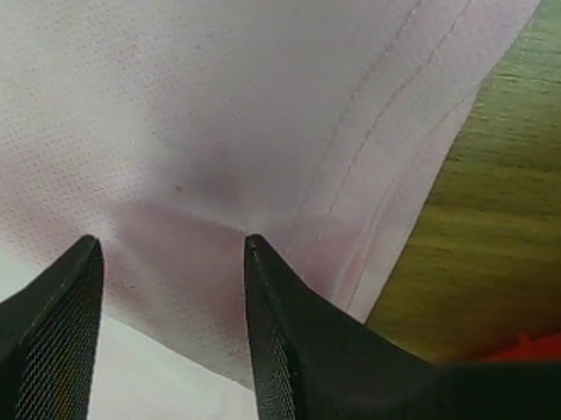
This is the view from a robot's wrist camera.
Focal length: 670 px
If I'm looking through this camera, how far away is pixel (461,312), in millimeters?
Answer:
181 mm
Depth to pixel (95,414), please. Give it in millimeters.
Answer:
220 mm
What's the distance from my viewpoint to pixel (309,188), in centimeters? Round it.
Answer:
15 cm
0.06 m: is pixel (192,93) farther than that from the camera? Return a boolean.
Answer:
true
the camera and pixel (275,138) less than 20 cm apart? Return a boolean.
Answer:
true
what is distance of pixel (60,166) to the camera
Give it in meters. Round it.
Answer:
0.15 m
